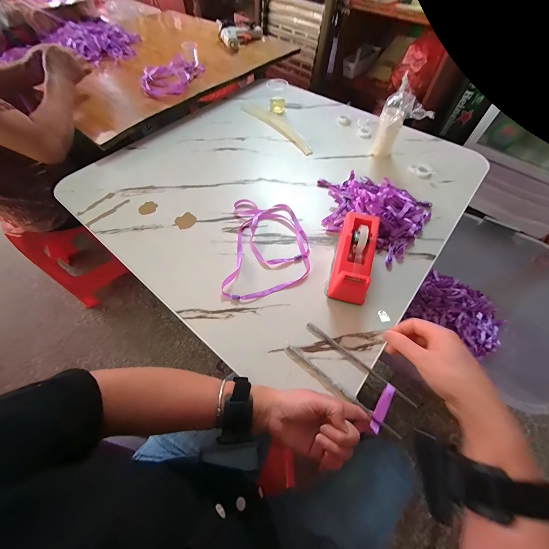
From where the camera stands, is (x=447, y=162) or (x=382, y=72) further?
(x=382, y=72)

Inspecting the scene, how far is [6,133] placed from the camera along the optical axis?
553mm

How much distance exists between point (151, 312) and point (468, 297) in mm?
1349

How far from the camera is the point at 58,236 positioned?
121.7cm

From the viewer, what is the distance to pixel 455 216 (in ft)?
1.647

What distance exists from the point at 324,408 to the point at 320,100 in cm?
87.0

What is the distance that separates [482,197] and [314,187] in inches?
54.67

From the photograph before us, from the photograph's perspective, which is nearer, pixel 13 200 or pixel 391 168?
pixel 391 168

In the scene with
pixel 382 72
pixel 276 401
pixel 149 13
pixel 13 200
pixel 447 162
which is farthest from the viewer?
pixel 149 13

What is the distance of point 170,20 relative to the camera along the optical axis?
1856mm

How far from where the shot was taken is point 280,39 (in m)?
1.568

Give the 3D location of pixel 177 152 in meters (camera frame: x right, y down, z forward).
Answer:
(-0.282, -0.355, 0.670)

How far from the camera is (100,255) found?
1394 millimetres

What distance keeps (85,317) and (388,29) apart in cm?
238.9

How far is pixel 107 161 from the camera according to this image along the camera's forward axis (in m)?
0.621

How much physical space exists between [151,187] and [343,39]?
1648 millimetres

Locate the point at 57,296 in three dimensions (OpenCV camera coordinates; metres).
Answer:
(-1.178, 0.119, 1.255)

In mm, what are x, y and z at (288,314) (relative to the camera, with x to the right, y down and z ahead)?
(24, 67, 384)

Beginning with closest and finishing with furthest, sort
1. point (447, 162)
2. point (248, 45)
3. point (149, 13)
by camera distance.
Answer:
point (447, 162)
point (248, 45)
point (149, 13)

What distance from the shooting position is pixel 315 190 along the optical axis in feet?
1.815

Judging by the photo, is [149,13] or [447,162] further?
[149,13]

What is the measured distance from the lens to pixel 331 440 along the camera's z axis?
0.851 ft

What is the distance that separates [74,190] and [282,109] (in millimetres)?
631
